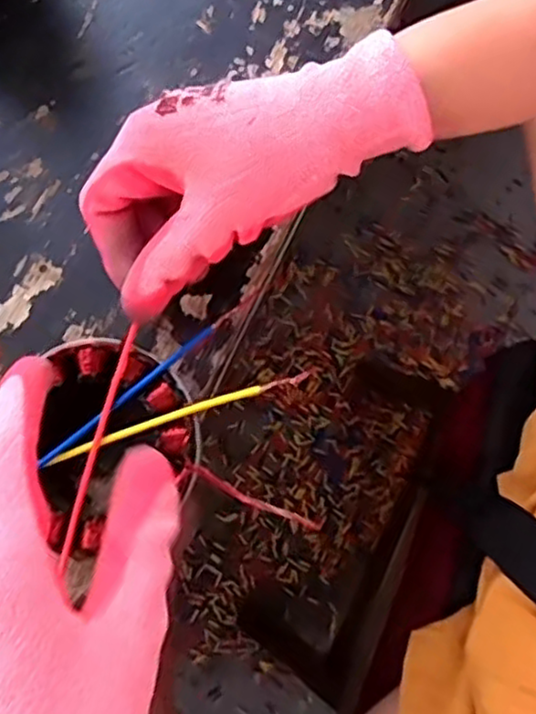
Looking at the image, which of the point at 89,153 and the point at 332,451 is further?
the point at 332,451

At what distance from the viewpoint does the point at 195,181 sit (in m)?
0.255

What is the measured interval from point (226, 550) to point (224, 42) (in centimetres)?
65.5

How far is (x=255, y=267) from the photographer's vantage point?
0.338m

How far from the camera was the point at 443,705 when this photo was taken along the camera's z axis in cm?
44.0

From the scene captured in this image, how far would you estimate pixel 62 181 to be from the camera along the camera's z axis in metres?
0.341

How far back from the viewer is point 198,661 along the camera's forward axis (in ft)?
2.837

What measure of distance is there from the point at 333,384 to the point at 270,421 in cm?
9.2

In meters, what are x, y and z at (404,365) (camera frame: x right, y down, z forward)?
(0.168, 0.002, 0.910)

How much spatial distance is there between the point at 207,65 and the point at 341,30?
0.076m

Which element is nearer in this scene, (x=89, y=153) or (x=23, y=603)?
(x=23, y=603)

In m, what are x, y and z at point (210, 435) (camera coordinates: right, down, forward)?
(-0.075, 0.088, 0.879)

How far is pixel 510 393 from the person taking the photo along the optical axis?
0.533 m

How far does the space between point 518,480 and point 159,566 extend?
311mm

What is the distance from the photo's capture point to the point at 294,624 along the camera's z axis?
863 mm

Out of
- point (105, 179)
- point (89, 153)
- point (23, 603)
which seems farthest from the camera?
point (89, 153)

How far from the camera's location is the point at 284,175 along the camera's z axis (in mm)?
249

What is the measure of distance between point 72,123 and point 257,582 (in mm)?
659

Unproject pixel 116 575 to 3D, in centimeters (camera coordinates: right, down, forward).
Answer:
(-4.7, 6.3, 21.8)

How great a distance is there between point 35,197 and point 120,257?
9.0 centimetres

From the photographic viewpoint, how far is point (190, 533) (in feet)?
2.812

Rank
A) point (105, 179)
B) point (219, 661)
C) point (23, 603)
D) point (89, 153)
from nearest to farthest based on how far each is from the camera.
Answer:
point (23, 603) < point (105, 179) < point (89, 153) < point (219, 661)
